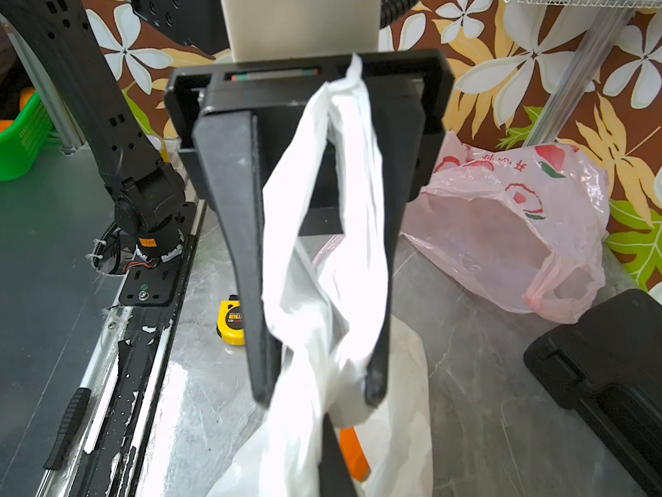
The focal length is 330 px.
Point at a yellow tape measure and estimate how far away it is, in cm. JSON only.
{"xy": [229, 329], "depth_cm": 43.0}
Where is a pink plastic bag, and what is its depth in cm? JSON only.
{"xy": [534, 206], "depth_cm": 44.0}
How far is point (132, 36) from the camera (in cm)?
59.1
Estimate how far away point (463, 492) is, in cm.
34.7
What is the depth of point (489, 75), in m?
0.668
